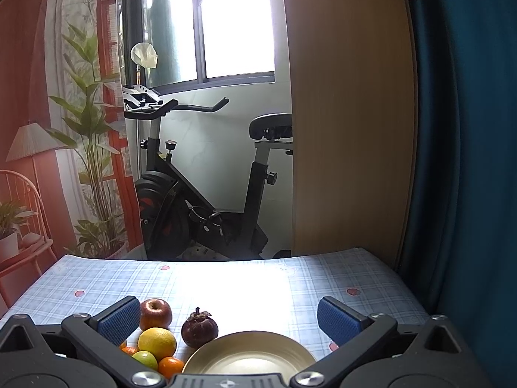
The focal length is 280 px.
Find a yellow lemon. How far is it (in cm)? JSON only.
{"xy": [156, 338], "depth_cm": 39.6}
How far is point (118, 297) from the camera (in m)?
0.57
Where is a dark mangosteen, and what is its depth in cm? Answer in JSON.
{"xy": [199, 330], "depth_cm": 41.3}
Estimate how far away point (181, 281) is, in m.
0.62
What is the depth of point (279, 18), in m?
1.09
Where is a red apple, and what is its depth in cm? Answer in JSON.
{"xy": [155, 313], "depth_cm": 44.7}
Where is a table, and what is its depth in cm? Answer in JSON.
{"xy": [240, 282], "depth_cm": 60.4}
